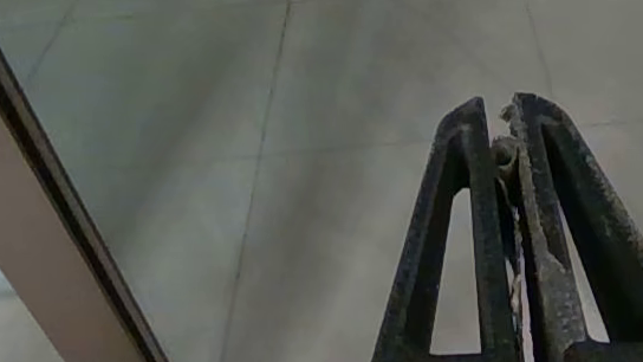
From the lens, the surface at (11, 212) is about 72.6 centimeters away.
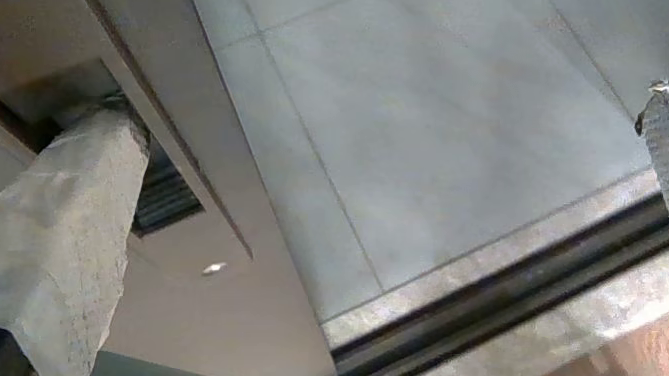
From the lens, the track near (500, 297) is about 119.4 centimeters away.
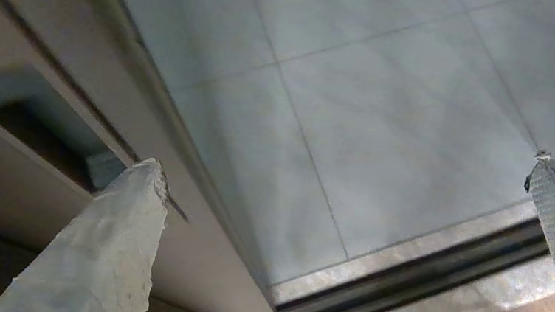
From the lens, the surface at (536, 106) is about 130.5 centimeters away.
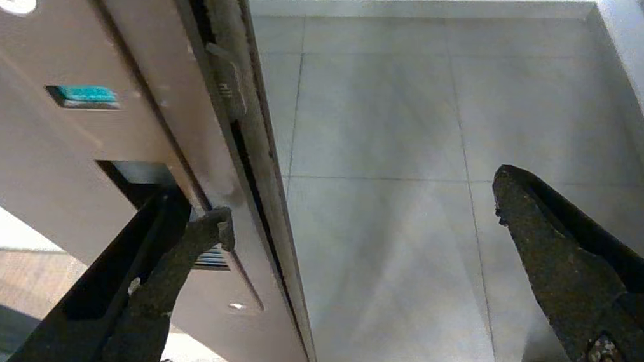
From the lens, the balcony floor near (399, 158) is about 131.5 centimeters away.
